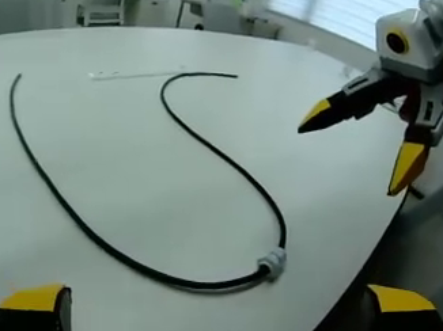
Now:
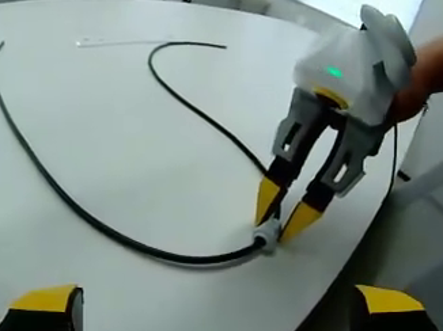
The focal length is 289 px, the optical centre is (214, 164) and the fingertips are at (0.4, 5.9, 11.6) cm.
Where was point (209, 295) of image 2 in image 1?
[216, 317]
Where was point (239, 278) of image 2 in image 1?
[244, 303]
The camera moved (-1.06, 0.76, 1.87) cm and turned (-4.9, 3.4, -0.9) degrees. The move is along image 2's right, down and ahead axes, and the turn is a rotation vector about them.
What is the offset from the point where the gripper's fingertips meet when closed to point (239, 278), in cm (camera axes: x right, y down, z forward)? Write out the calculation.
Match in image 1: (244, 303)
Lens distortion: large, but it mostly cancels out here
Without the rotation = (244, 303) rotated by (4.9, -3.4, 0.9) degrees = (224, 274)
Disparity in x = 224 - 239 = -15 px
Pixels from centre = 224 - 214 = 10 px
Depth = (focal length × move right - pixels from centre × move ahead) / disparity = (289 × (-1.06) - 10 × 1.87) / (-15) = (-306.34 - 18.7) / (-15) = -325.04 / (-15) = 21.7 cm
Right of the camera ≈ 2.0 cm
Down from the camera ≈ 9.2 cm
From the fingertips = (right, down, depth) - fingertips = (2.0, 9.2, 21.7) - (0.4, 5.9, 11.6) = (1.6, 3.3, 10.1) cm
Between the fingers? no
